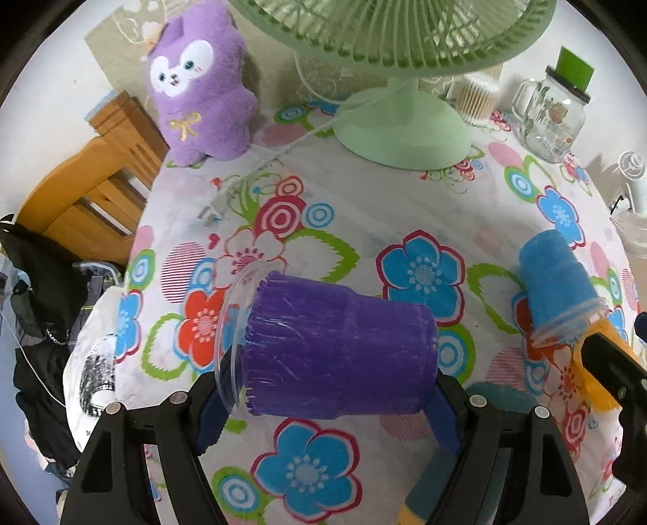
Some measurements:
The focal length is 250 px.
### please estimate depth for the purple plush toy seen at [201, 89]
18.0 cm

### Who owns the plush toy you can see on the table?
I can't tell from the photo

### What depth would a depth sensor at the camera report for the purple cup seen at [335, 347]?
7.9 cm

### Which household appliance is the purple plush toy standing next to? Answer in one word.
Fan

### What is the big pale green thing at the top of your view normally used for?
Blowing air to cool people

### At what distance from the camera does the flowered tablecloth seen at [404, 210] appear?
21.3 cm

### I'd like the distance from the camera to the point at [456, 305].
17.7 cm

